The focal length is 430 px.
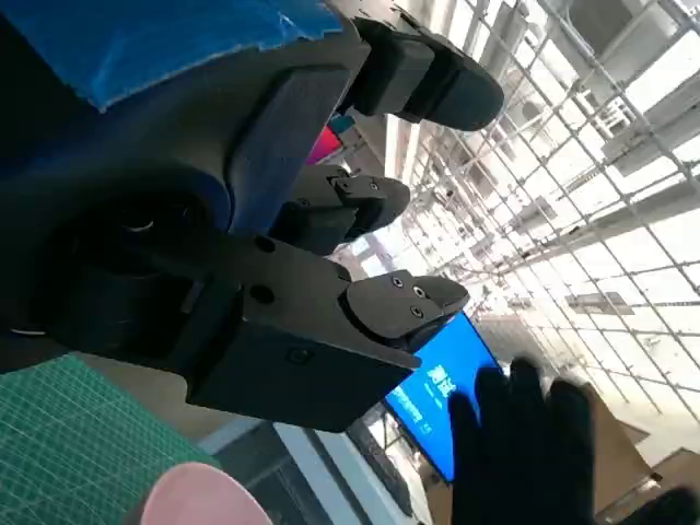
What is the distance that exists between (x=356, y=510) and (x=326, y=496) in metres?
0.078

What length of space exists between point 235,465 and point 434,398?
54.6 cm

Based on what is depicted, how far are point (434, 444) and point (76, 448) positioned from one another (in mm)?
1002

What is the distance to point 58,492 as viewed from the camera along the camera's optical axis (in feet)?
1.072

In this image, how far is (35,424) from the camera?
0.344 metres

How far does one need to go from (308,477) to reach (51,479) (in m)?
0.817

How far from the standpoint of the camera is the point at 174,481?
31.6 cm

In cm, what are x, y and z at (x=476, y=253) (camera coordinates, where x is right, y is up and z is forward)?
(160.2, 15.2, 537.8)

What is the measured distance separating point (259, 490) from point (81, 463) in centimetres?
79.1

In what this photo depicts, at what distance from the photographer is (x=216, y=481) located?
33.7 centimetres

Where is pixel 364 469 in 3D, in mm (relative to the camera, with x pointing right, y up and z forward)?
(40, -506, 1056)

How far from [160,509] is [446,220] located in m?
5.264

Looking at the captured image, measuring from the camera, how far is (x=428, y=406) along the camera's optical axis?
1.176m

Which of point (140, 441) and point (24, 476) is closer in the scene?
point (24, 476)

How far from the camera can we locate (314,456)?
1063 millimetres

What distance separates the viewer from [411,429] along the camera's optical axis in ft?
3.860

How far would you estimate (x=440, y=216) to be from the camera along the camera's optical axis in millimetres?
5328

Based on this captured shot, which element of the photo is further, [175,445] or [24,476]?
[175,445]

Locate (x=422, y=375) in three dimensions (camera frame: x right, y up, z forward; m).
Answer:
(0.202, -0.301, 1.171)

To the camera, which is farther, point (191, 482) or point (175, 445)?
point (175, 445)

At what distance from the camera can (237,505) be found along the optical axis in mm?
338
